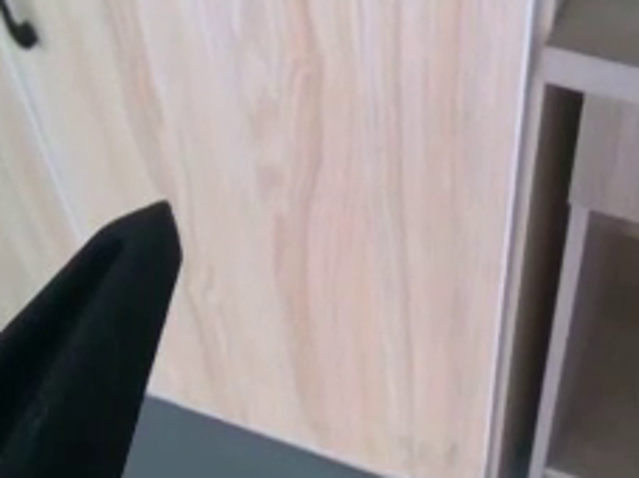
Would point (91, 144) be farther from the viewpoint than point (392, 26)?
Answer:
Yes
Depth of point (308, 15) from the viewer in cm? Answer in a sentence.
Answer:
The distance between the camera and point (308, 15) comes out to 59.1 cm.
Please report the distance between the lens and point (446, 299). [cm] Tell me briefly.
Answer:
The image puts point (446, 299) at a depth of 72.8 cm.
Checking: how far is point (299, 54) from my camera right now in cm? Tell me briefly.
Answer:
The camera sees point (299, 54) at a depth of 61.7 cm.
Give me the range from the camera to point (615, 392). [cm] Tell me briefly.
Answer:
Along the camera's viewing axis, point (615, 392) is 96.2 cm out.
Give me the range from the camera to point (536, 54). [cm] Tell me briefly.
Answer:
The z-distance from the camera to point (536, 54) is 54.5 cm.
